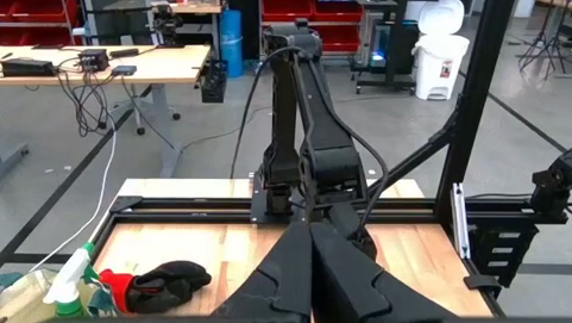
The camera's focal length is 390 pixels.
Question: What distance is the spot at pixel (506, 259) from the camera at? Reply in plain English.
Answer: Along the camera's viewing axis, the spot at pixel (506, 259) is 0.900 metres out.

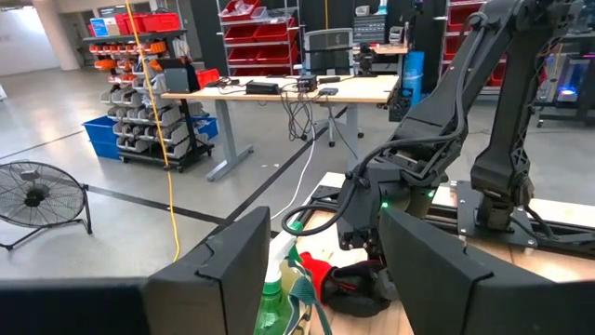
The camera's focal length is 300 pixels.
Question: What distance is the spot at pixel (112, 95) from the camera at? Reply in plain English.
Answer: Along the camera's viewing axis, the spot at pixel (112, 95) is 2.853 metres out.

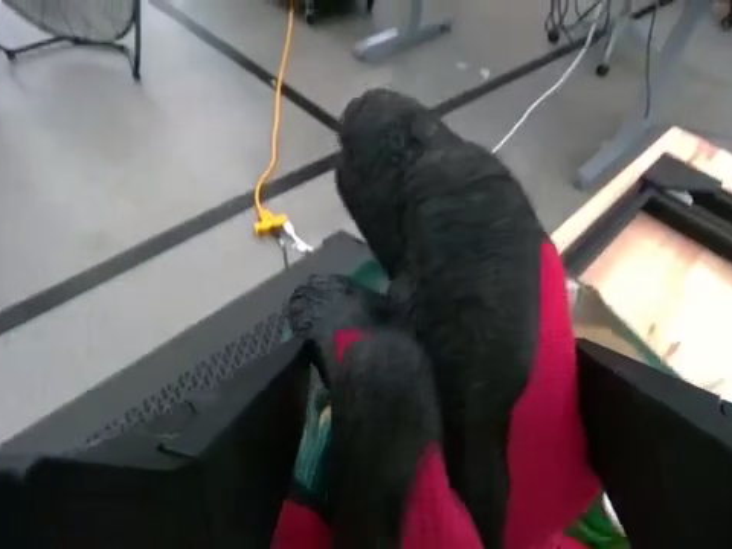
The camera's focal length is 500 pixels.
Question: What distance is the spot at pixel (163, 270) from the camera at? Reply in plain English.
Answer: Along the camera's viewing axis, the spot at pixel (163, 270) is 1.424 metres out.

